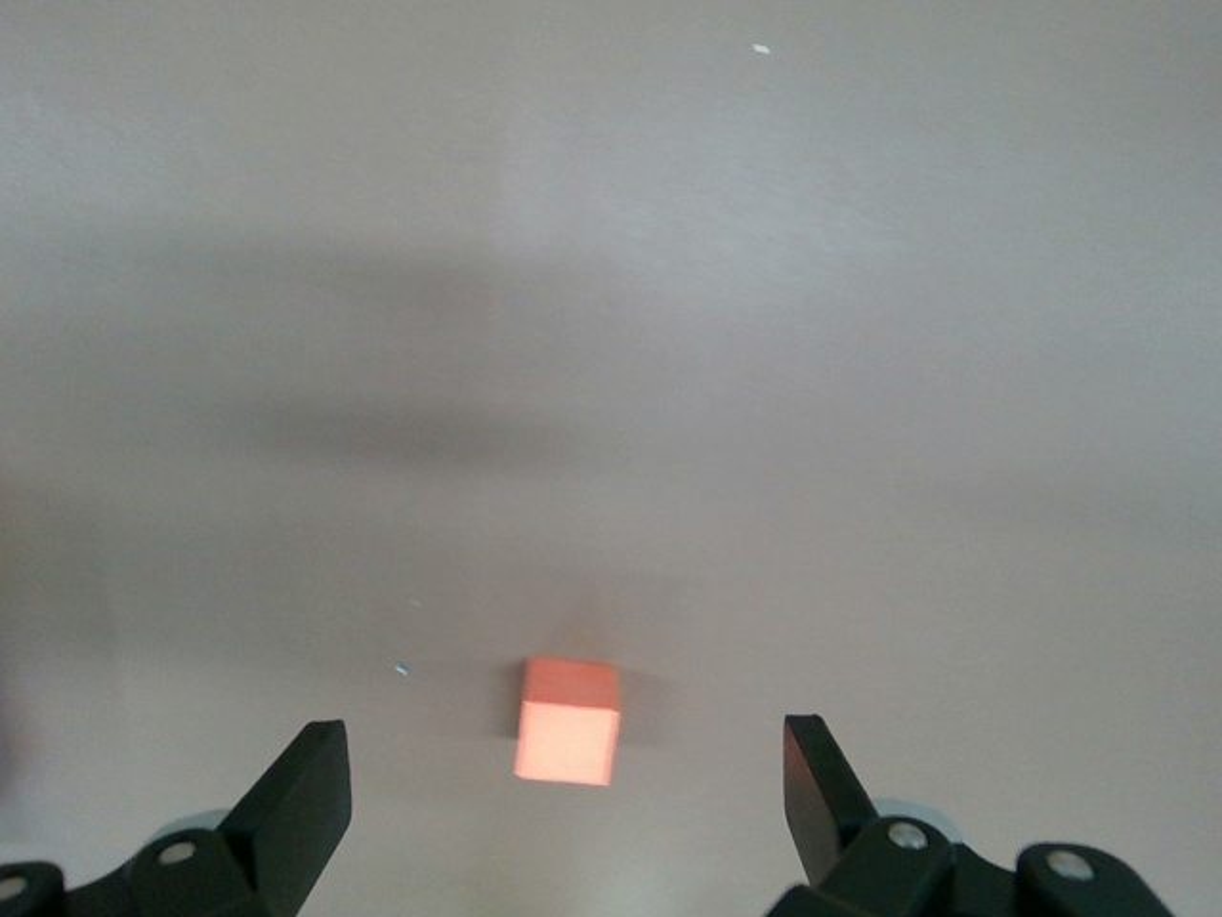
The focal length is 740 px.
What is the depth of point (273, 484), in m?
0.498
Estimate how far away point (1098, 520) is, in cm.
53.6
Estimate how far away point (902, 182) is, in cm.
46.3
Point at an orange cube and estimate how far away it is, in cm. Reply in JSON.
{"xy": [569, 702], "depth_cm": 49.8}
